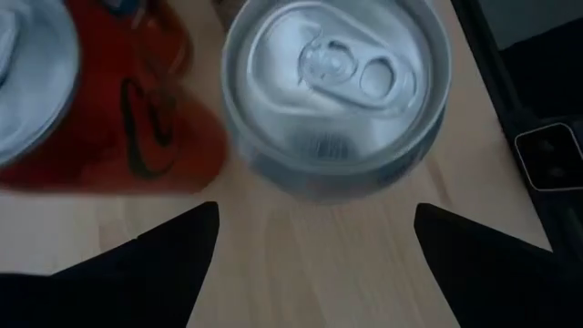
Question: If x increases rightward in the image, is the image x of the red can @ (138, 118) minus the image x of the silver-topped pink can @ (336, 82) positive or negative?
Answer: negative

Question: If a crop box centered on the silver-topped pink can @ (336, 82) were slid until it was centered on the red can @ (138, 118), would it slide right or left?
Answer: left

